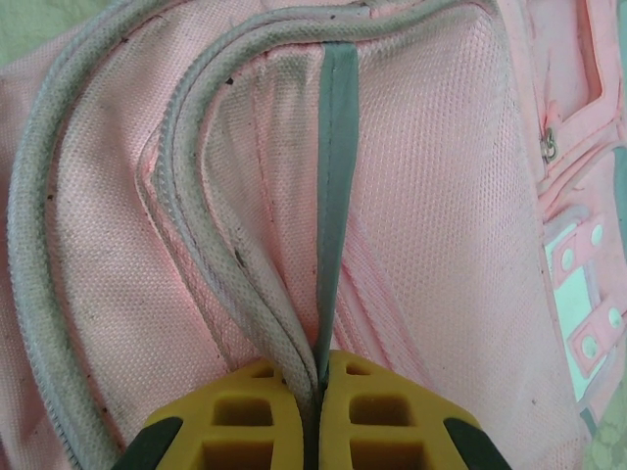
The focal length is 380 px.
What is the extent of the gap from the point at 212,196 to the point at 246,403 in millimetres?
41

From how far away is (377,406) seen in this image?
2.82 inches

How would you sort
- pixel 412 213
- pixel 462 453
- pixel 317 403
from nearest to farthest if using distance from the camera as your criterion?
pixel 462 453 → pixel 317 403 → pixel 412 213

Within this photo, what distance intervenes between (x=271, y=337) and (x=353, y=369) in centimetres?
2.1

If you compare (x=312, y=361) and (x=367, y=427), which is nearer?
(x=367, y=427)

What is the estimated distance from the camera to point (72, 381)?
0.074 metres

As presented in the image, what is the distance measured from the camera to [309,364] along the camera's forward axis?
0.269ft

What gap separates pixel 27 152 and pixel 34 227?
0.015 metres

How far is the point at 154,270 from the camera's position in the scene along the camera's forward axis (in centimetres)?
8.2

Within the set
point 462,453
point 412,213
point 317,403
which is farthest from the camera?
point 412,213

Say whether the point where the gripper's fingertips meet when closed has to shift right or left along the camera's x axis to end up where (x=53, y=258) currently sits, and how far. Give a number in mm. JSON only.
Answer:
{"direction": "left", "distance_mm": 54}

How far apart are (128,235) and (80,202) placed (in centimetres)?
1.2

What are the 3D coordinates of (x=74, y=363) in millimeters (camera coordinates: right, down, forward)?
(-48, 26, 75)

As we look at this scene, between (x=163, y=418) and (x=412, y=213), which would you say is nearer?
(x=163, y=418)

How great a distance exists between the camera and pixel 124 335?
0.079 metres

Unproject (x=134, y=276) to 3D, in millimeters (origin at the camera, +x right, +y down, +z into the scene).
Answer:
(-38, 9, 81)

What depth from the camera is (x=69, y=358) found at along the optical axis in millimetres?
75

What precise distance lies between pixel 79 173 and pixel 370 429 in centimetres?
7.5

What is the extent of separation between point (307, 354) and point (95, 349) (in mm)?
43

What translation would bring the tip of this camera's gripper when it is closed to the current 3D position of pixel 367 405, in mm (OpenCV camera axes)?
(9, -3, -22)

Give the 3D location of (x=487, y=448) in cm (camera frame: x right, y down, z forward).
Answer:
(2.5, 3.1, 5.5)

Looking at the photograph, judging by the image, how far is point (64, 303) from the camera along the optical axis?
7.7 cm

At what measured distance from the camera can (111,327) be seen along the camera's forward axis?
0.078m

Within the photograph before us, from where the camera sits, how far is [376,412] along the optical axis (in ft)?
0.236

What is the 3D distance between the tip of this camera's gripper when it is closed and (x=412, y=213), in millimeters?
55
